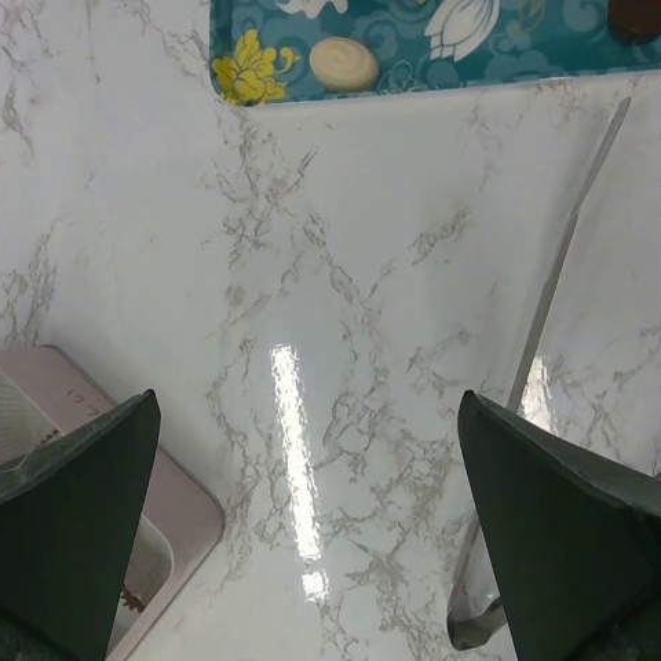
**Question:** Toward the tray at (x=435, y=44): must the dark brown chocolate at (x=638, y=21) shift left or right in the frame?
**Answer:** Left

**Question:** Would a 30 centimeters advance of the gripper leave its fingertips short of the spot where they're even with the tray at (x=435, y=44)? Write 1 for yes and 0 for no.
**Answer:** 0

**Question:** If the gripper were moved 7 centimeters forward, would its fingertips pass beyond the dark brown chocolate at (x=638, y=21)? Write 1 for yes and 0 for no.
**Answer:** 0

